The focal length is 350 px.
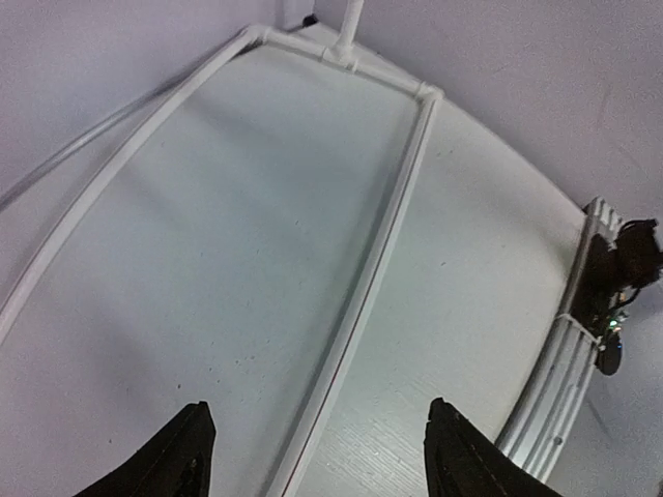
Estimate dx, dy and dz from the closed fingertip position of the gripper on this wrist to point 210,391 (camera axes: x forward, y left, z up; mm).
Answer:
(241, 117, -105)

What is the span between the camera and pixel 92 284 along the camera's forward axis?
363mm

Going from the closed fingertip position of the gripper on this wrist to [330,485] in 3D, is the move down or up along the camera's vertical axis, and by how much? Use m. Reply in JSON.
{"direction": "down", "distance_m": 0.200}

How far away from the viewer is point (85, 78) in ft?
1.361

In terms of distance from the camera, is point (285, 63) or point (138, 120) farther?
point (285, 63)

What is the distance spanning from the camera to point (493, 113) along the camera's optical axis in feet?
1.995

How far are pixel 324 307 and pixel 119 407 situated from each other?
260 mm

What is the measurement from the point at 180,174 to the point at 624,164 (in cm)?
74.7

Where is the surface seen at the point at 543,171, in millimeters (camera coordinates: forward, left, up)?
(603, -442, 141)

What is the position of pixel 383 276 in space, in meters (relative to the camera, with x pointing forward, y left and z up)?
(0.431, -0.076, -0.043)

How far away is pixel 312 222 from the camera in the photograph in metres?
0.453

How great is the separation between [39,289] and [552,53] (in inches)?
33.21

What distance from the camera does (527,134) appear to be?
581mm

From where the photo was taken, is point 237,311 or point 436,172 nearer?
point 237,311

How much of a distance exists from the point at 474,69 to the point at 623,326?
0.541 metres

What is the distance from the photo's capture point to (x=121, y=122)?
0.487 m

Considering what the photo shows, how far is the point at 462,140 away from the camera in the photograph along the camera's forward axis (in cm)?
58.6

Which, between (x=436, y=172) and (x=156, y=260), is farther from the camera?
(x=436, y=172)

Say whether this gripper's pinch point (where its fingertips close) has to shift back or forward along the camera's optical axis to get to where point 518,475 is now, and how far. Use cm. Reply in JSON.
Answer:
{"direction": "back", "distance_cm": 4.0}

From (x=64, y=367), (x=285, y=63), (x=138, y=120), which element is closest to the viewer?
(x=64, y=367)

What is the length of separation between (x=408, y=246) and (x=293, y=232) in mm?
152

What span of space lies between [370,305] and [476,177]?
0.304 metres

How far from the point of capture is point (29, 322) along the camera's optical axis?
322 mm

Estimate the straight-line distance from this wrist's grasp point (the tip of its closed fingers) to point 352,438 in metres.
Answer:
0.289

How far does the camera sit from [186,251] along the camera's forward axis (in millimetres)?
405

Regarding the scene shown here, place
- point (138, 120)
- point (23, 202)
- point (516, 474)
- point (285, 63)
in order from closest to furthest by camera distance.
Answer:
point (516, 474) → point (23, 202) → point (138, 120) → point (285, 63)

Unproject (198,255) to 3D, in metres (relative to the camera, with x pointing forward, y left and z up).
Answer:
(0.405, 0.149, -0.016)
